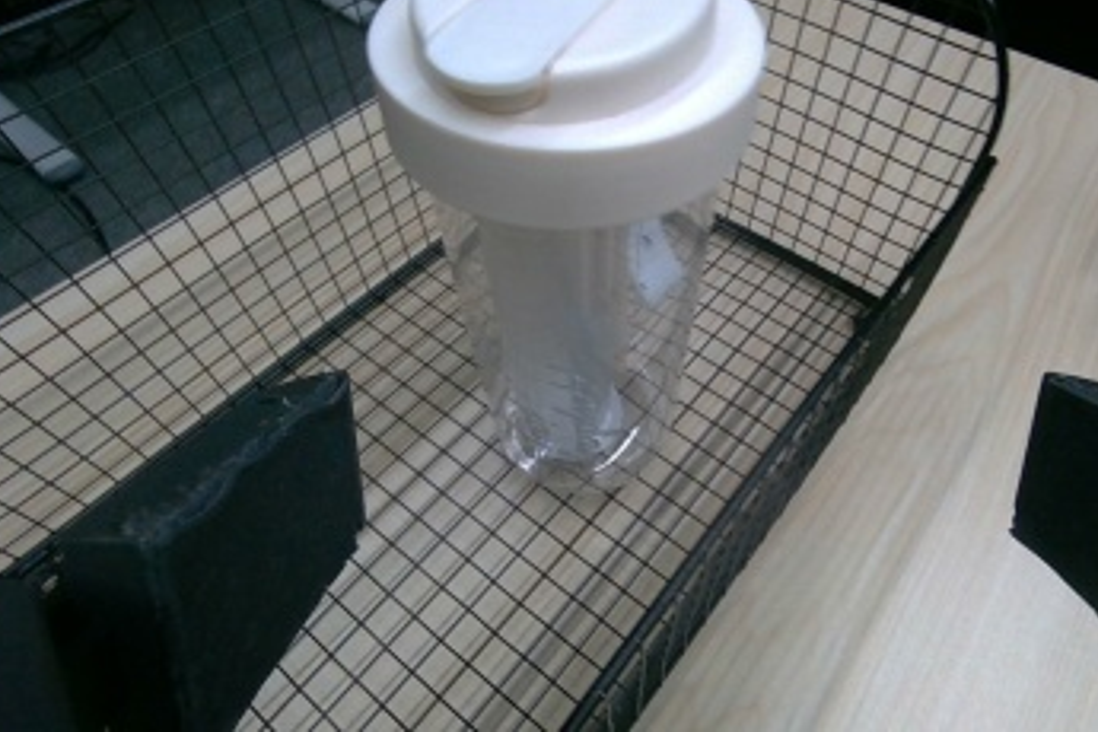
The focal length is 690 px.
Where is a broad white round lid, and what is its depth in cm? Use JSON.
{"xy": [568, 74], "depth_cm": 12.2}
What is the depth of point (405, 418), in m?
0.297
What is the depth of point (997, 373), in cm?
31.6
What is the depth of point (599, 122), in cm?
12.8
